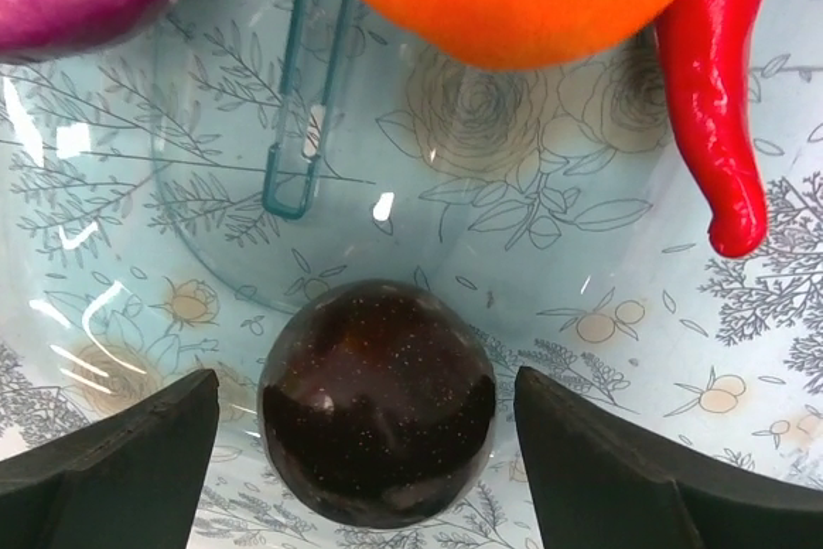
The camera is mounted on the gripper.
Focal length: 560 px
Find the distance between the purple onion and the camera. Use inches.

Approx. 3.9 inches.

Does the end effector have to travel left to line up with the purple onion? Answer yes or no.

Yes.

How far must the arm move sideways so the gripper is aligned with the red chili? Use inches.

Right: 2.7 inches.

From the tips of the fingers, how far is it to the dark round fruit? Use inches.

Approx. 0.9 inches.

